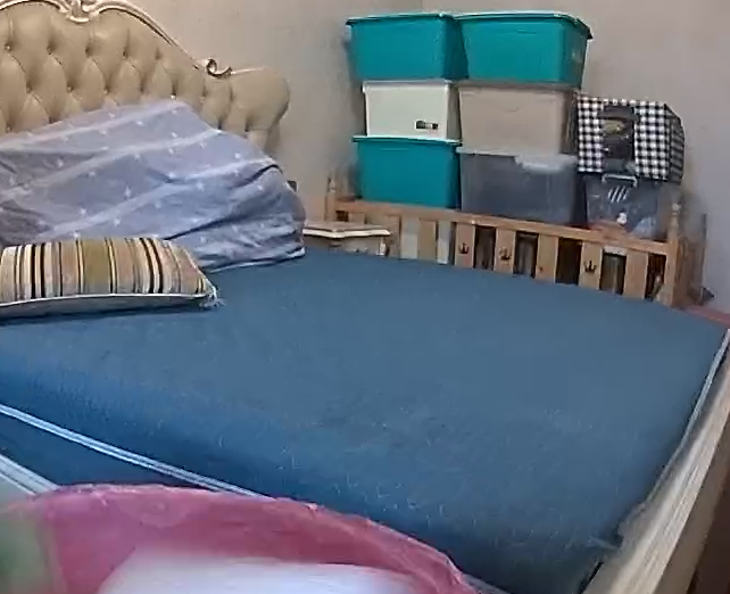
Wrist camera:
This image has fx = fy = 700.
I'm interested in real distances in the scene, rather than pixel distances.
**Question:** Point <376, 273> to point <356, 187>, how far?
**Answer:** 172.5 cm.

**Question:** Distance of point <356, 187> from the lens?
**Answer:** 366.7 cm.

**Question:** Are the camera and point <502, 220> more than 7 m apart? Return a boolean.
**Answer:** False

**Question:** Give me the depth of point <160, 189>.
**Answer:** 191.5 cm.

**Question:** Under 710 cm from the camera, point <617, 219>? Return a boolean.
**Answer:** True

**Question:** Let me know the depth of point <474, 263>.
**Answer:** 328.1 cm.

